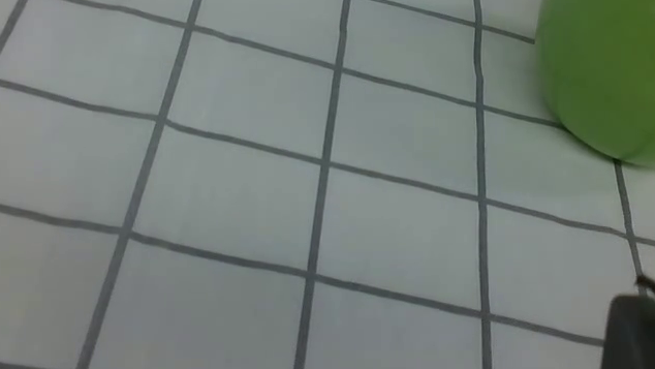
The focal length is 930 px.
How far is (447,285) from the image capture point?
248mm

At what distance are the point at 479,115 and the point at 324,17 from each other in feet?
0.20

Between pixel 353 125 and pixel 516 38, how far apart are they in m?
0.08

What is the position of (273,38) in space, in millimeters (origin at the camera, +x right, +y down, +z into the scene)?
(-17, -46, 289)

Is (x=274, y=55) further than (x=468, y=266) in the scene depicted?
Yes

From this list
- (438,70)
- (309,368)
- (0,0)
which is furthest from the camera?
(438,70)

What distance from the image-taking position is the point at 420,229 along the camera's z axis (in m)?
0.26

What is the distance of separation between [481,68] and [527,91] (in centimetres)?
1.7

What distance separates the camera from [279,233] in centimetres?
24.4

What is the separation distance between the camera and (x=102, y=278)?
0.22 metres

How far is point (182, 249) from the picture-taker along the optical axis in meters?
0.23

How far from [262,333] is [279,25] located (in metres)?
0.11

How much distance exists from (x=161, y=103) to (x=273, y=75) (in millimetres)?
37

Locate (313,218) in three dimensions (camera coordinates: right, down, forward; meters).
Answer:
(-0.004, 0.009, 0.250)

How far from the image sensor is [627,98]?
0.27m

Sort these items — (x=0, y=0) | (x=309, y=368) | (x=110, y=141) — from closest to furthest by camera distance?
1. (x=309, y=368)
2. (x=110, y=141)
3. (x=0, y=0)

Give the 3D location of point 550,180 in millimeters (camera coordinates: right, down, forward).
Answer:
(68, -1, 283)

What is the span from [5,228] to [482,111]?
0.15m

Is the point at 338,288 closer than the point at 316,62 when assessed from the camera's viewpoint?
Yes

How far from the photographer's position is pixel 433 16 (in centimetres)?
31.9

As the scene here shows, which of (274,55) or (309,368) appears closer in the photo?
(309,368)

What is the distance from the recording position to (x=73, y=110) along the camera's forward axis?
0.25m

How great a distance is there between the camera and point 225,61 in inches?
10.95
